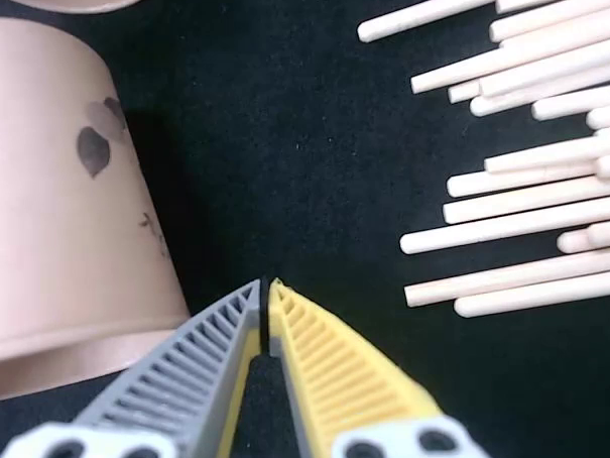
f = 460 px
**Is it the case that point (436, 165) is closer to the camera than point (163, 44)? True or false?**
true

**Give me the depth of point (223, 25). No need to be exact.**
Maybe 15 centimeters.

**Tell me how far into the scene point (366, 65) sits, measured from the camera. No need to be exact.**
I'd say 14 centimeters.

